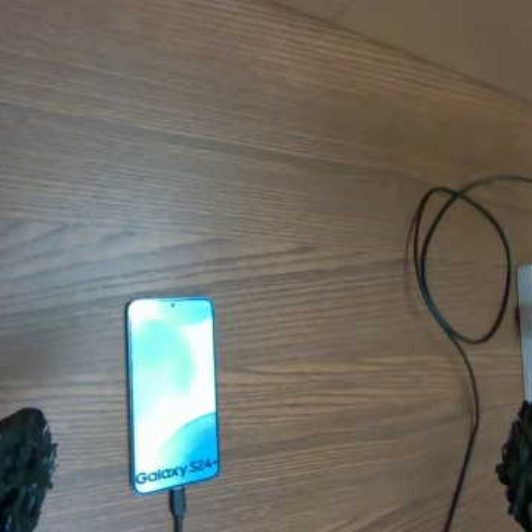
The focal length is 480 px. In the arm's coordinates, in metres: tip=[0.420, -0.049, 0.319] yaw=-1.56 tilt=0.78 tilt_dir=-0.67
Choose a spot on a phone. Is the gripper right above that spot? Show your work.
Phone: pixel (172, 345)
Spot straight below the gripper: (59, 352)
Error right in the image ≈ 0.087 m
Error up in the image ≈ 0.005 m
Image right, in the arm's axes = (cos(yaw), sin(yaw)) = (cos(-1.56), sin(-1.56)) = (0.011, -1.000)
Image up, in the arm's axes = (-sin(yaw), cos(yaw)) = (1.000, 0.011)
Move = error right · image right + error up · image up = 0.087 · (0.011, -1.000) + 0.005 · (1.000, 0.011) = (0.006, -0.087) m
New position = tip + move = (0.420, -0.049) + (0.006, -0.087) = (0.426, -0.136) m
Distance to move = √(0.006² + (-0.087)²) = 0.087 m
Lined up (within 0.02 m)? 0.087 ≥ 0.02, so no
